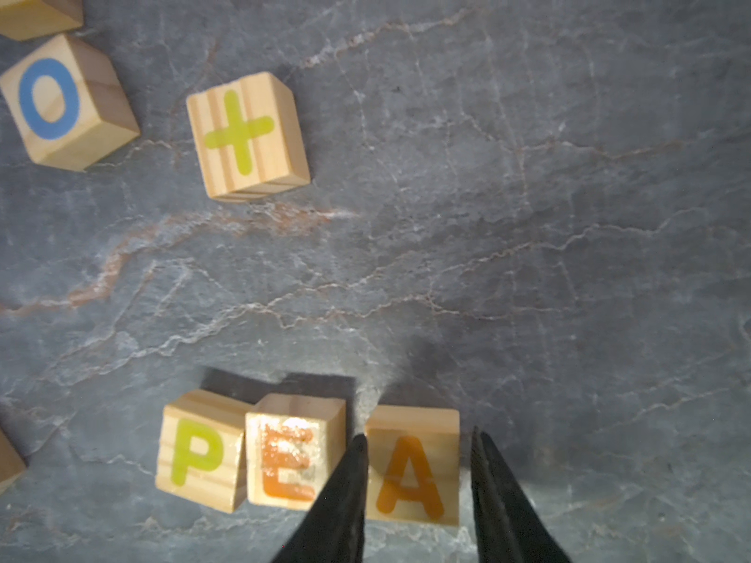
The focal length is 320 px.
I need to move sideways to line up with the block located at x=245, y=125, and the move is 2.1in left.
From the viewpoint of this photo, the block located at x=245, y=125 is 3.8in away.
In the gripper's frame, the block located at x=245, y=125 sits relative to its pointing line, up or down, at 3.3in up.
